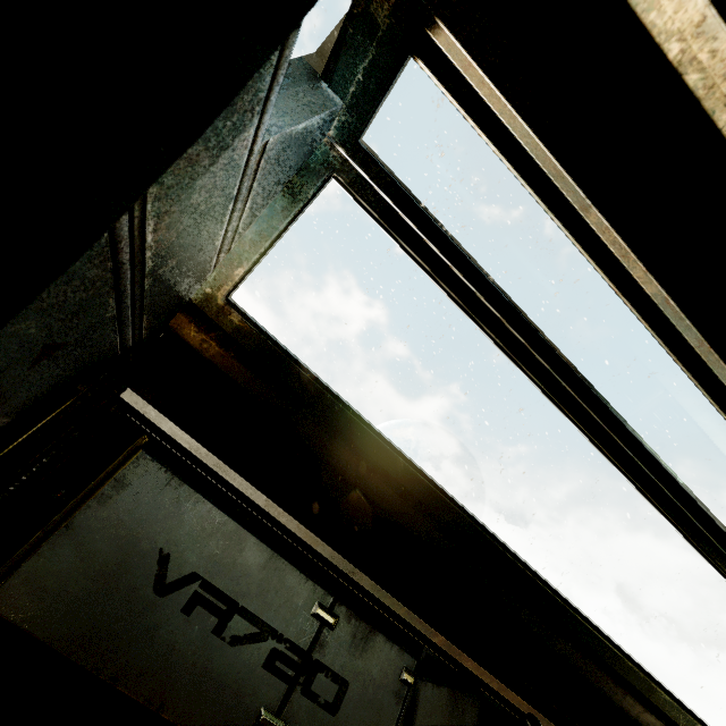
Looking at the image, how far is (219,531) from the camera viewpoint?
1.46 meters

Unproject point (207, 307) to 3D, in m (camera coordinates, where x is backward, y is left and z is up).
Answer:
(-1.35, 0.58, 0.20)

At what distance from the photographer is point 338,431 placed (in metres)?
1.47

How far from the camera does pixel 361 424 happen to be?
1.47 m

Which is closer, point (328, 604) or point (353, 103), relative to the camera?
point (353, 103)

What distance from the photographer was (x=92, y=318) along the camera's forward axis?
2.87ft

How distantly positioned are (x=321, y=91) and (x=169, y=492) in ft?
4.93

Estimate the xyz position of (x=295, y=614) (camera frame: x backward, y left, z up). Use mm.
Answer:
(-1491, 277, -1032)

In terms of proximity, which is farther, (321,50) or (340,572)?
(340,572)

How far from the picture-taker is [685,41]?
73 centimetres

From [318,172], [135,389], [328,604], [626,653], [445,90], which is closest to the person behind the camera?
[445,90]

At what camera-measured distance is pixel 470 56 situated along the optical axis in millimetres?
912

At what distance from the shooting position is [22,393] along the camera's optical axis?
0.87 meters

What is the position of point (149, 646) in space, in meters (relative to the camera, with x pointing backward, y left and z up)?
(-1.24, 0.73, -0.96)

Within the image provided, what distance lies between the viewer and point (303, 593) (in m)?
1.53

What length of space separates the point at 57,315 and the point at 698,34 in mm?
1413

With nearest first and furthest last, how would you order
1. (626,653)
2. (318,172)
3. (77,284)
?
(77,284), (318,172), (626,653)

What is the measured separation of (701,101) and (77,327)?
148 cm

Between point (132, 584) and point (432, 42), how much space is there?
190 centimetres

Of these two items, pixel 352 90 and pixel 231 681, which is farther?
pixel 231 681

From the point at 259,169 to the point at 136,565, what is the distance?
1.39 meters

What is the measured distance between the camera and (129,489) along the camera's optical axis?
1357mm

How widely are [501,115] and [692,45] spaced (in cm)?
38
